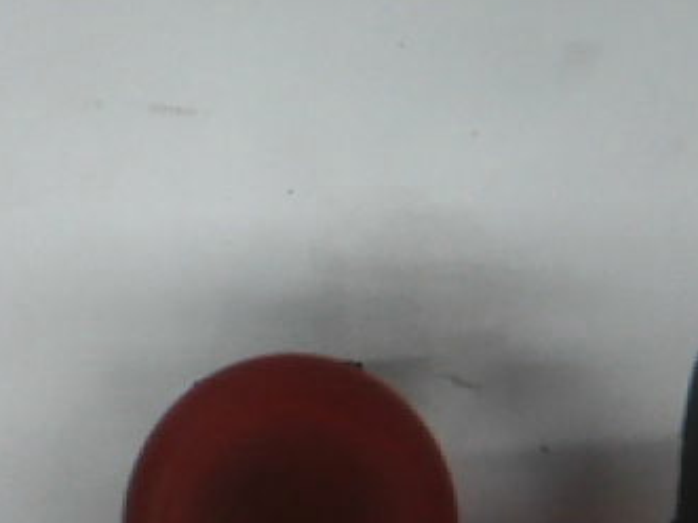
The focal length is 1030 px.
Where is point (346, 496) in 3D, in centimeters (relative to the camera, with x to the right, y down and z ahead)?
(0.0, 2.8, 12.4)

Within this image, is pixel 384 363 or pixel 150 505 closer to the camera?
pixel 150 505

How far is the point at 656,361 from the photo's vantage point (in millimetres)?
200

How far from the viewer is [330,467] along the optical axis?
125 mm

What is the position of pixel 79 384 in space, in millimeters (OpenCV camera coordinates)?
(-51, 23, 194)

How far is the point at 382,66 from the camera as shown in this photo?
0.675ft

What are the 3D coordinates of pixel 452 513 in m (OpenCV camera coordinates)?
(0.013, 0.031, 0.132)

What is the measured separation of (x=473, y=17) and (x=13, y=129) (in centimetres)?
9.4

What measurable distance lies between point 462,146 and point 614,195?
0.031 meters

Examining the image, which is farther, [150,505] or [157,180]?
[157,180]

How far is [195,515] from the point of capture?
0.123 metres

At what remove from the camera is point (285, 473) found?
124 millimetres

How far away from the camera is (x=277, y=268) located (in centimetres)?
19.9

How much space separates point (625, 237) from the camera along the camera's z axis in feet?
0.667

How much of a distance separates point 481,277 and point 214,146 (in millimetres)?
58

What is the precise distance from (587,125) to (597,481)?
0.068 metres

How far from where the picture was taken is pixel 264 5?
206 mm

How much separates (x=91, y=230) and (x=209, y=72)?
1.53 inches

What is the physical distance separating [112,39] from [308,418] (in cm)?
10.8

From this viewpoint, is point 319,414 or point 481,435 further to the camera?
point 481,435

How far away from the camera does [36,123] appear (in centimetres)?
20.0
